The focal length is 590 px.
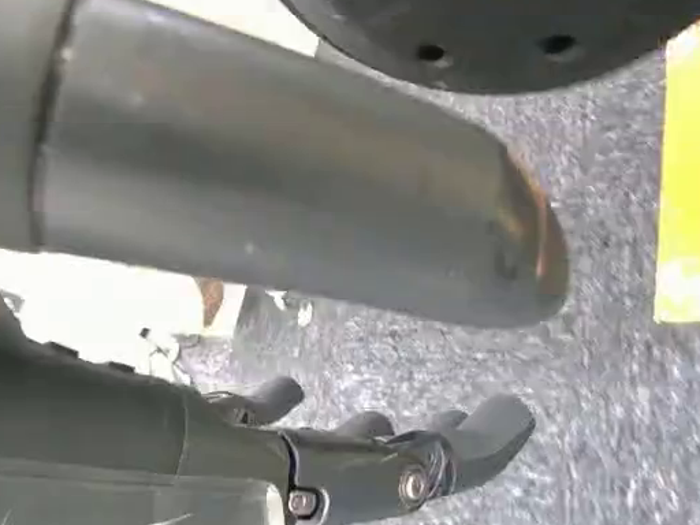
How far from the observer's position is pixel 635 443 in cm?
61.8

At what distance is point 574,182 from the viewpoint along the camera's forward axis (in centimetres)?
78.1

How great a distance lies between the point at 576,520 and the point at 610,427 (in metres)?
0.109

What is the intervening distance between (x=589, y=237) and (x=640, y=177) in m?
0.093

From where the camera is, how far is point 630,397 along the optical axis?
0.637m

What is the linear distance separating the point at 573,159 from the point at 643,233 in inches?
6.22

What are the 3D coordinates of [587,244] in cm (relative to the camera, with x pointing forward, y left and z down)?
(74.0, -30.1, -2.3)

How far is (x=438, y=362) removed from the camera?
0.870 meters

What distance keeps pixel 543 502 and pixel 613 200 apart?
375mm

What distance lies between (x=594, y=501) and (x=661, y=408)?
0.125m

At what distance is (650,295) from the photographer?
2.150 ft

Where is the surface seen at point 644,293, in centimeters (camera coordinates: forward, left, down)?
(66.2, -33.6, 3.5)

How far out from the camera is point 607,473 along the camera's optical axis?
63.1 cm

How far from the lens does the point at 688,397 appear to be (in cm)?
59.0

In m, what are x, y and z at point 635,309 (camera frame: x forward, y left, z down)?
(0.664, -0.326, 0.054)

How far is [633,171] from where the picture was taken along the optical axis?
71.9 cm

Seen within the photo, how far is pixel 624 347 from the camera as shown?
0.661 meters
